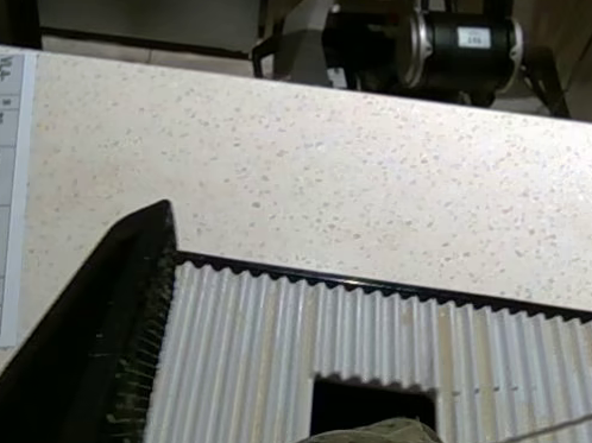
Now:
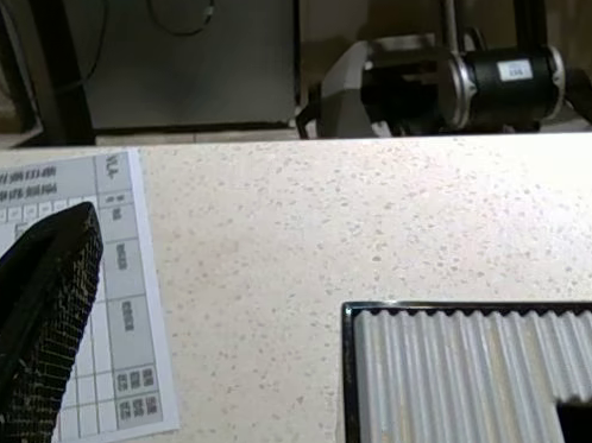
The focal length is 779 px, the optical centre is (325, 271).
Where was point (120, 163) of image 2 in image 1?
[14, 66]
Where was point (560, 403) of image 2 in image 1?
[319, 378]
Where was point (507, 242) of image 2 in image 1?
[390, 209]
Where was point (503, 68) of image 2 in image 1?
[462, 33]
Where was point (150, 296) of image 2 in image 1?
[14, 208]
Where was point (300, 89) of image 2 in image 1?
[265, 21]
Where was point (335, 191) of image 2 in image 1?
[230, 130]
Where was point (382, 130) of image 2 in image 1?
[337, 76]
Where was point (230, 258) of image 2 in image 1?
[106, 181]
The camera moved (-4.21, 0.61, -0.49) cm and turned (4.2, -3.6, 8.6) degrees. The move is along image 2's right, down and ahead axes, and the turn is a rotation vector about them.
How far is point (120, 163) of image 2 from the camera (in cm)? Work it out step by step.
Same point in image 1: (14, 66)
Lens distortion: small
With the camera's turn undone = (14, 66) rotated by (-4.2, 3.6, -8.6) degrees = (51, 173)
Parallax in x = 51 - 120 = -69 px
Pixels from centre = 51 - 325 = -274 px
Depth = (focal length * move right - pixels from centre * move ahead) / parallax = (779 * (-4.21) - (-274) * (-0.49)) / (-69) = (-3279.59 - 134.26) / (-69) = -3413.85 / (-69) = 49.5 cm
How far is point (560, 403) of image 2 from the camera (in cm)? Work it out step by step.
Same point in image 1: (319, 378)
Lens distortion: small
With the camera's turn undone = (319, 378) rotated by (-4.2, 3.6, -8.6) degrees = (389, 433)
Parallax in x = 389 - 560 = -171 px
Pixels from centre = 389 - 325 = 64 px
Depth = (focal length * move right - pixels from centre * move ahead) / parallax = (779 * (-4.21) - 64 * (-0.49)) / (-171) = (-3279.59 - (-31.36)) / (-171) = -3248.23 / (-171) = 19.0 cm
